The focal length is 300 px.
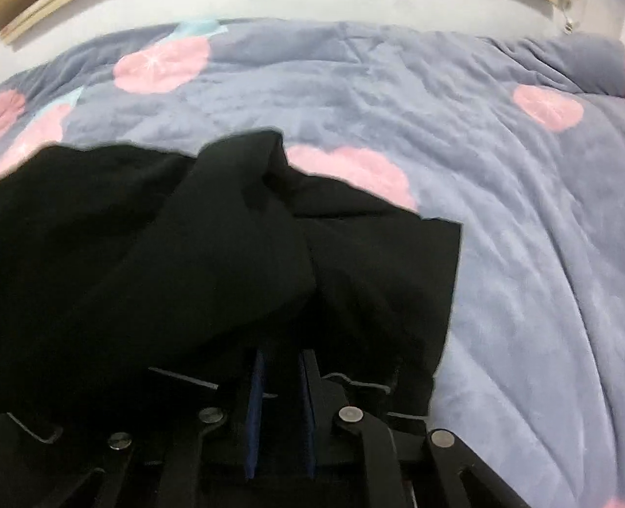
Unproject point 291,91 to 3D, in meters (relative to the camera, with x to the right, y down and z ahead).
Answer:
(-0.023, -0.221, 0.367)

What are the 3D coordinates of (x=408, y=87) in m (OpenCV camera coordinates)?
(0.141, -0.239, 0.371)

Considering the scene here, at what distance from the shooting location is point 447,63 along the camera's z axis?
395 mm

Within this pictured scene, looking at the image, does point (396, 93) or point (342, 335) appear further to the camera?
point (396, 93)

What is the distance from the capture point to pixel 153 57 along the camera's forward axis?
1.399 feet

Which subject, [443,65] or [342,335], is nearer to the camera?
[342,335]

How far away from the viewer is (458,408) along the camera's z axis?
180mm

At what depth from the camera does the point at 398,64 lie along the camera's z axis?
403 millimetres

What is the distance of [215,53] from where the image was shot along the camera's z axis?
1.361ft

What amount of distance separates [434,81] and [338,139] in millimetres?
221

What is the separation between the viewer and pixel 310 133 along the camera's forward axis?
1.054 ft

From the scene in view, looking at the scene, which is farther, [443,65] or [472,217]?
[443,65]

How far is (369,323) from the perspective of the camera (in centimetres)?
15.3

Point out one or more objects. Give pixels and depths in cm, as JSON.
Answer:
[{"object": "grey-blue quilt", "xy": [527, 249], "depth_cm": 24.5}]

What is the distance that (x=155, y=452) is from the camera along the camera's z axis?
0.176 feet

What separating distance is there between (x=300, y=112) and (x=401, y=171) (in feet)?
0.476

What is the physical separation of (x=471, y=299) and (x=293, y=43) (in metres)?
0.453

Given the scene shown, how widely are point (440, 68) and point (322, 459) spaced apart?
0.526m
